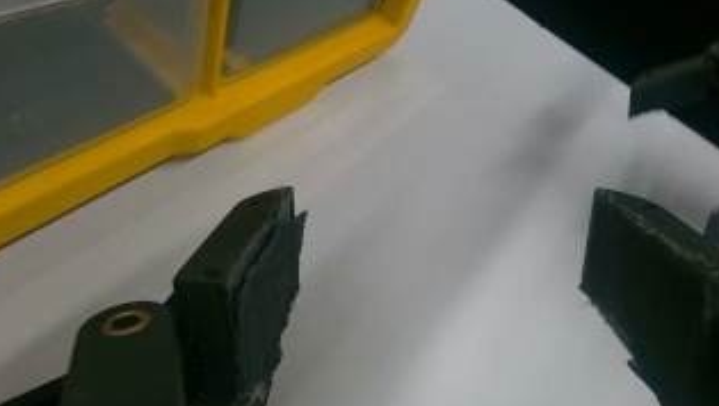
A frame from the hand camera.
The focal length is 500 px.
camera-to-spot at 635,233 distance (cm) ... 8.1
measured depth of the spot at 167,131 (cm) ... 18.5
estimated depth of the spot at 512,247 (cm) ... 23.8
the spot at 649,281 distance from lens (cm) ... 7.7
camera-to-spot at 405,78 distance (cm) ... 29.0
